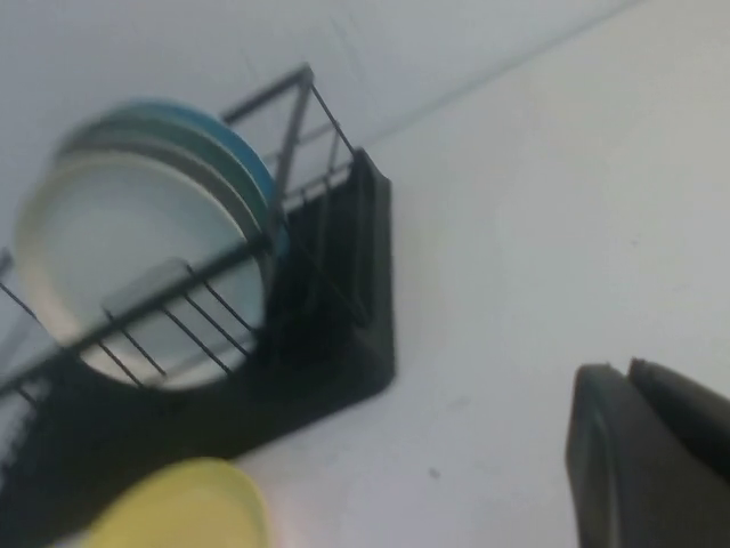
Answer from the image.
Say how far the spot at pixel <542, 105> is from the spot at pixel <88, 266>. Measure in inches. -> about 16.5 in
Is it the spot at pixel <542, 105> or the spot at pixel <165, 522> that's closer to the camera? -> the spot at pixel <165, 522>
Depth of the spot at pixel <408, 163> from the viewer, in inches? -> about 28.0 in
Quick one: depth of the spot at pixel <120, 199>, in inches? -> about 19.7 in
